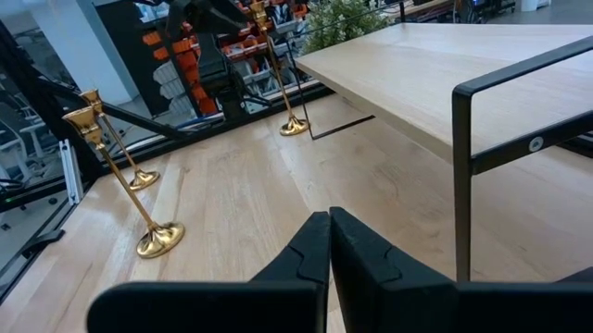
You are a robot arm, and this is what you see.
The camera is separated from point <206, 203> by 462mm.
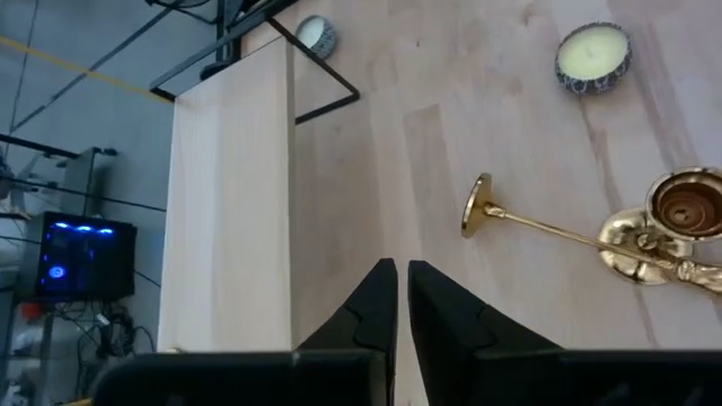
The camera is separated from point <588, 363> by 35mm.
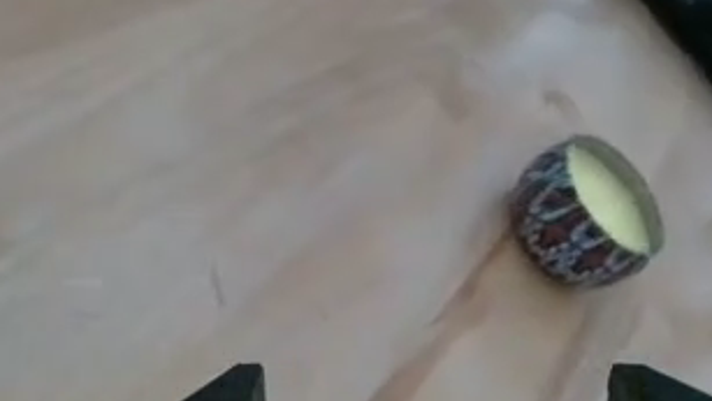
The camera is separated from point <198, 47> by 262mm.
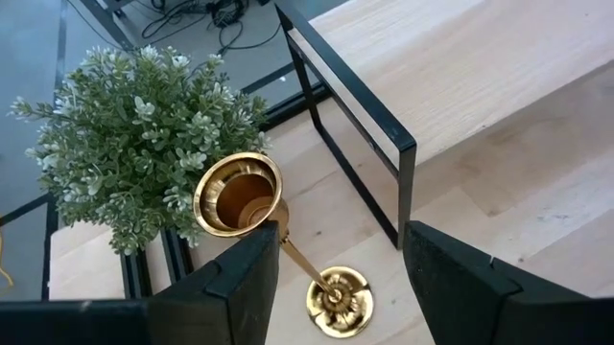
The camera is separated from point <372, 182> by 373mm.
